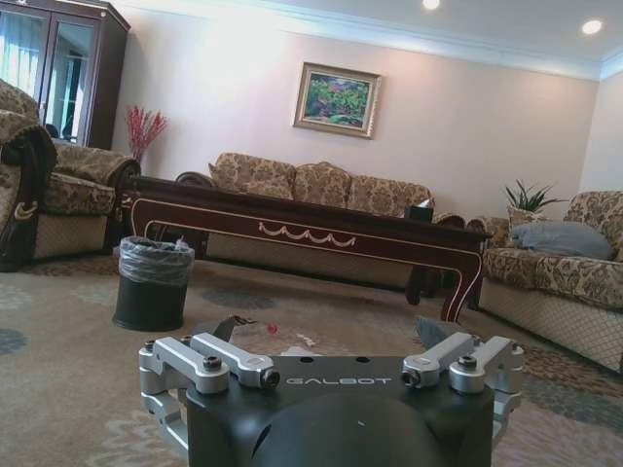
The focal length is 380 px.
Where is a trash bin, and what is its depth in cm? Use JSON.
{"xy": [154, 268], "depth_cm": 118.6}
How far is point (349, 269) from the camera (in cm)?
294.5
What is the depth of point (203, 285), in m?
2.034
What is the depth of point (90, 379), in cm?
83.3
